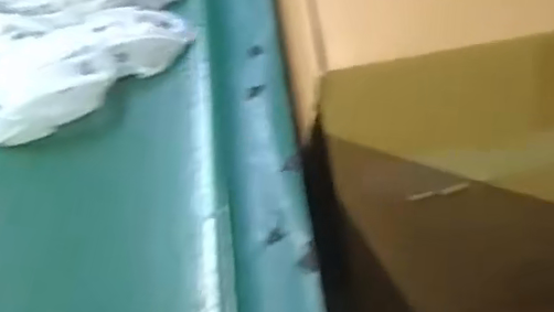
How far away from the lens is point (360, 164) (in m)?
0.53

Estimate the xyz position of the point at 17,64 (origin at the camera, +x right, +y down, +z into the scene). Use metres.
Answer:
(-0.198, -0.072, 0.520)

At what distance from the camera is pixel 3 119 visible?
20.15 inches

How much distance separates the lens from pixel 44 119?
1.668 ft

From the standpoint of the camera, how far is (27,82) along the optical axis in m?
0.52

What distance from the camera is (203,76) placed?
0.57 meters

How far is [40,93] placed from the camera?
20.15 inches

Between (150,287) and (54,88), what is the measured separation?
211 mm

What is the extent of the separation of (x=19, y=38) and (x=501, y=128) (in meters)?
0.40

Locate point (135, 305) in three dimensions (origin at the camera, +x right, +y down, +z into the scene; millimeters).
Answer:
(-125, 132, 619)

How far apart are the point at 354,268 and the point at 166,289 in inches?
7.77

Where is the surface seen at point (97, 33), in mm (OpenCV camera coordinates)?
(-143, -100, 536)

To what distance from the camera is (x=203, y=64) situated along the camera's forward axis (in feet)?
1.89

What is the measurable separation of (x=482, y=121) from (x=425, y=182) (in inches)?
3.47

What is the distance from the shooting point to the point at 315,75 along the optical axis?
454mm

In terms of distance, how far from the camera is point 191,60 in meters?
0.58
